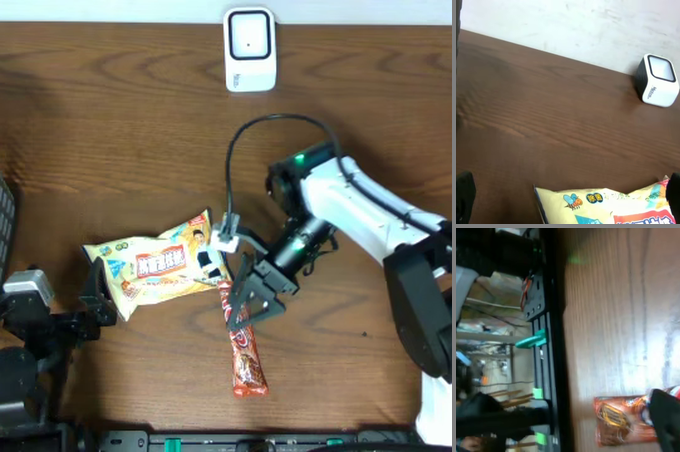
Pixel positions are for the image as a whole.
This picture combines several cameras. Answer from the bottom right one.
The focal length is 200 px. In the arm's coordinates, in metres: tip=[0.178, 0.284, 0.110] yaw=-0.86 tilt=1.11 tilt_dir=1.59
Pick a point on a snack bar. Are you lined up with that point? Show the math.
Snack bar: at (623, 418)
Going straight down, the gripper lands at: (672, 398)
Gap right in the image ≈ -0.048 m
Gap up in the image ≈ -0.023 m
Image right, in the arm's axes = (cos(yaw), sin(yaw)) = (cos(-0.86), sin(-0.86)) = (0.652, -0.758)
Image up, in the arm's axes = (-sin(yaw), cos(yaw)) = (0.758, 0.652)
Move = gap right * image right + gap up * image up = -0.048 * (0.652, -0.758) + (-0.023) * (0.758, 0.652) = (-0.049, 0.021) m
Goal = tip + move = (0.178, 0.284) + (-0.049, 0.021) = (0.129, 0.305) m
Distance to move = sqrt((-0.049)^2 + 0.021^2) = 0.053 m
Lined up (within 0.02 m)? 0.053 >= 0.02, so no
